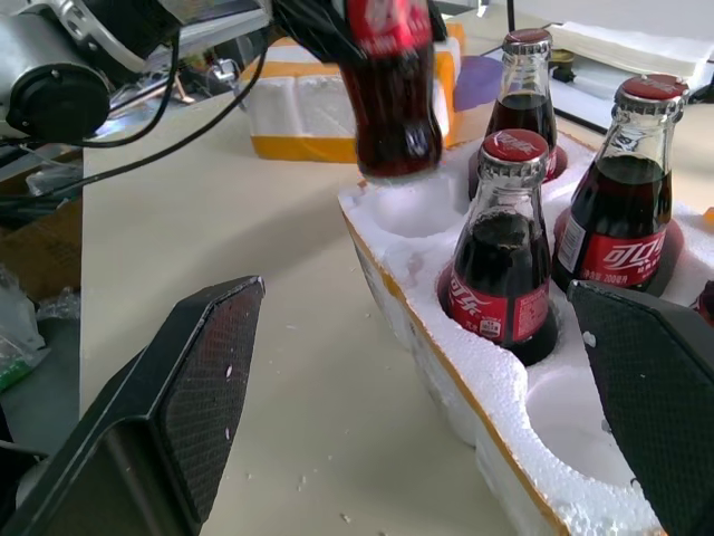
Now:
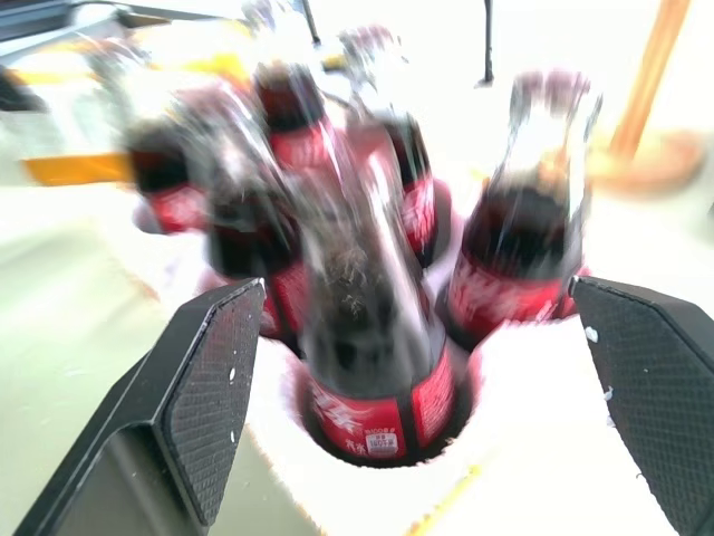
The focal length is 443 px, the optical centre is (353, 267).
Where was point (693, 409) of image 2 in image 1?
on the gripper
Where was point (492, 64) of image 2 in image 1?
out of view
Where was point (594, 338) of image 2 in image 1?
on the gripper
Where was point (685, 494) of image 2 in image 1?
on the gripper
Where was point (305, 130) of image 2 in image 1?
hidden
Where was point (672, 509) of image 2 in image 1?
on the gripper
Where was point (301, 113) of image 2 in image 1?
hidden
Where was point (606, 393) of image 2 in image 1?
on the gripper
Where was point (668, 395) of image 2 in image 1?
on the gripper
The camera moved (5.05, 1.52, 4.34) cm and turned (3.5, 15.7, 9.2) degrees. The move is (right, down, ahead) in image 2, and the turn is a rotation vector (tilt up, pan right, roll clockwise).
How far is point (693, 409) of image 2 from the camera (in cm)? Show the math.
In image 1: it moves with the camera, so can't triangulate
Depth ≈ 6.5 cm
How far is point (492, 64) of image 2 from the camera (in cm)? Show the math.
In image 1: out of view, so can't triangulate
Depth ≈ 55.4 cm
